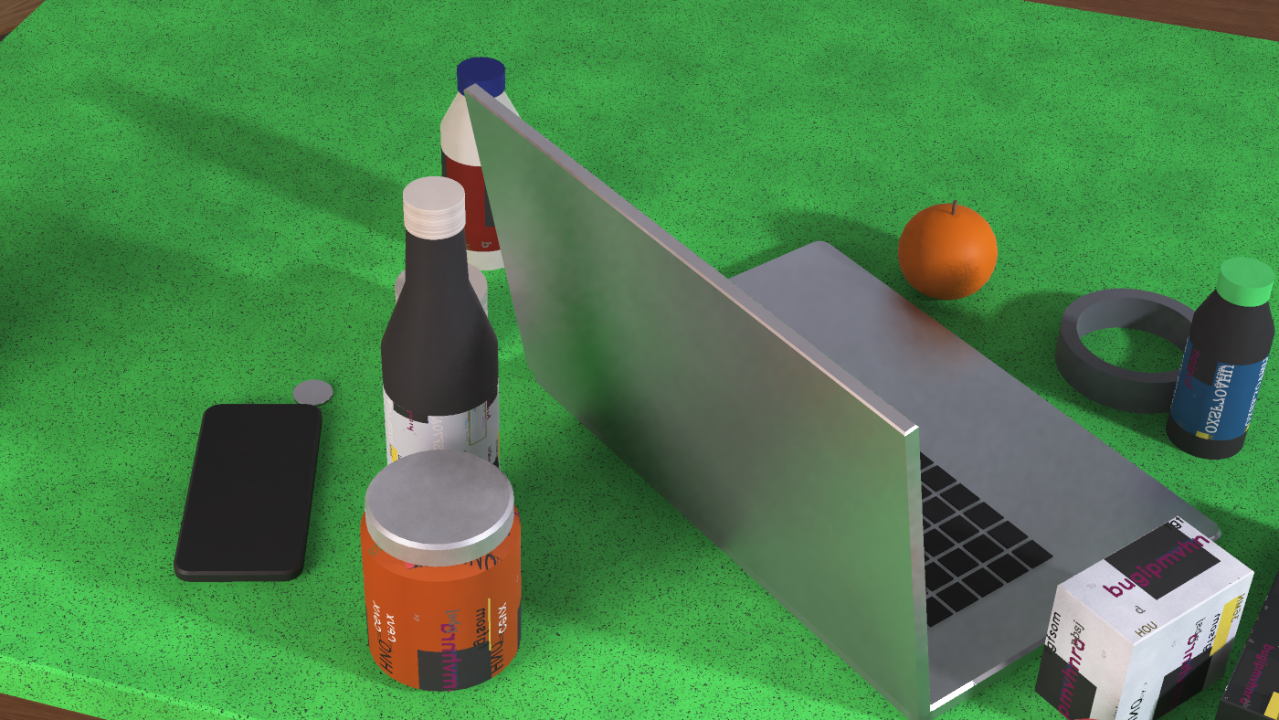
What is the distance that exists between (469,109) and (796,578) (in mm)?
306

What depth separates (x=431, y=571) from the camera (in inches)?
39.36

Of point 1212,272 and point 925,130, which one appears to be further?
point 925,130

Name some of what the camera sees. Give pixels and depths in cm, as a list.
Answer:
- phone (249, 493): 115.6 cm

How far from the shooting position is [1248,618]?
111.5 centimetres

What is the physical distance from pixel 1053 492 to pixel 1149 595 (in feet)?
0.533

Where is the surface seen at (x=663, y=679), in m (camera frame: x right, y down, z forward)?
(0.013, 0.165, 1.067)

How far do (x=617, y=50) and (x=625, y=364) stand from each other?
20.23 inches

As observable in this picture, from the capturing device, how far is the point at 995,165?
4.793ft

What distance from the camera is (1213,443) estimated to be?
1210 millimetres

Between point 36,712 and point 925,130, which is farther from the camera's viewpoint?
point 36,712

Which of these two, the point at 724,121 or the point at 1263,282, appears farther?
the point at 724,121

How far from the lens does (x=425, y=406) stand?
1.045 metres

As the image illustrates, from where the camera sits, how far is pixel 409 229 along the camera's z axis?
100.2 centimetres

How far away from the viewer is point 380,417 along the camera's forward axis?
1224 millimetres

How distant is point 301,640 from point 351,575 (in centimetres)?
5.3

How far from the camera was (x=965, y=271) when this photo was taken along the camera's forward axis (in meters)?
1.298

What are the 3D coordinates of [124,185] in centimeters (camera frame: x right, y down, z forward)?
(-35.2, -11.9, 140.7)
